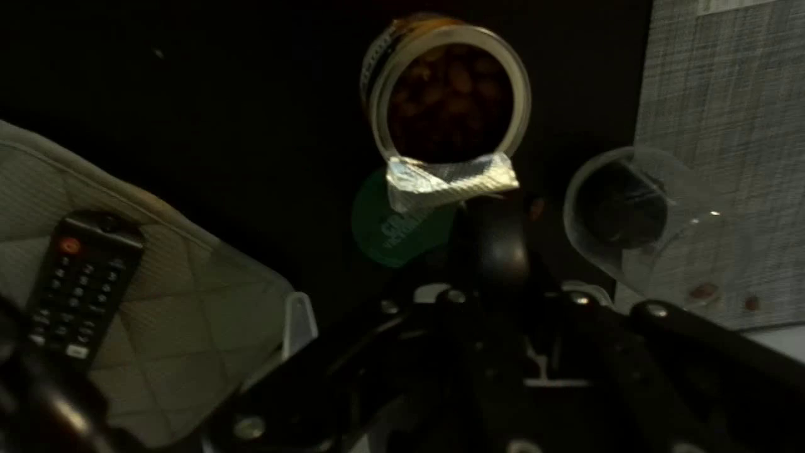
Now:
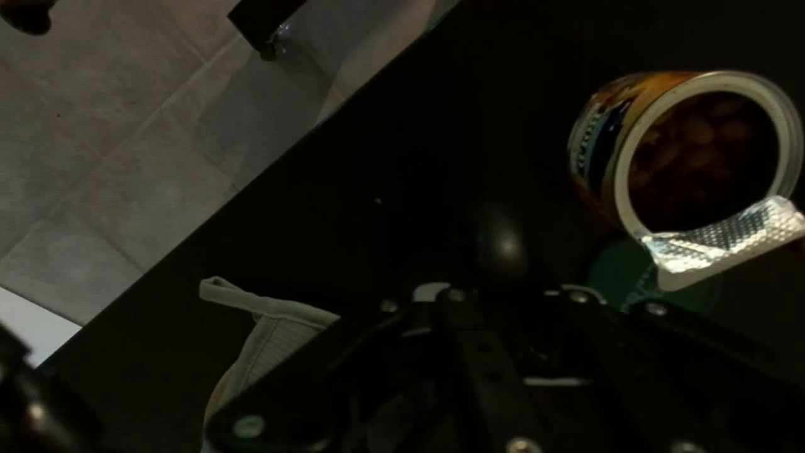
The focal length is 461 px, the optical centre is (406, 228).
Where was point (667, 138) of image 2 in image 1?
[436, 77]
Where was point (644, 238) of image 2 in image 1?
[392, 158]
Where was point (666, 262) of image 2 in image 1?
[399, 180]
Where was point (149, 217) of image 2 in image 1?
out of view
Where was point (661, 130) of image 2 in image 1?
[432, 68]
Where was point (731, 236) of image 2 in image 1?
[457, 174]
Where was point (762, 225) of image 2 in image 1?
[482, 172]
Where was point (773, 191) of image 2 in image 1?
[502, 148]
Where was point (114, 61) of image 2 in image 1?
out of view
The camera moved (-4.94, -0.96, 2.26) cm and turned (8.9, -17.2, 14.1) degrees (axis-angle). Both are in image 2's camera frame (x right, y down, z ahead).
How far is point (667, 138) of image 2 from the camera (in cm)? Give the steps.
Match in image 1: (436, 77)
Lens distortion: small
Without the rotation = (436, 77) rotated by (-8.9, 17.2, -14.1) degrees = (546, 127)
Parallax in x = 546 - 667 = -121 px
Pixels from centre = 546 - 406 = 140 px
Depth = (focal length × move right - pixels from centre × move ahead) / parallax = (461 × (-4.94) - 140 × 2.26) / (-121) = (-2277.34 - 316.4) / (-121) = -2593.74 / (-121) = 21.4 cm
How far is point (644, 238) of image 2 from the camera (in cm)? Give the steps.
Match in image 1: (392, 158)
Lens distortion: small
Without the rotation = (392, 158) rotated by (-8.9, 17.2, -14.1) degrees = (523, 217)
Parallax in x = 523 - 644 = -121 px
Pixels from centre = 523 - 406 = 117 px
Depth = (focal length × move right - pixels from centre × move ahead) / parallax = (461 × (-4.94) - 117 × 2.26) / (-121) = (-2277.34 - 264.42) / (-121) = -2541.76 / (-121) = 21.0 cm
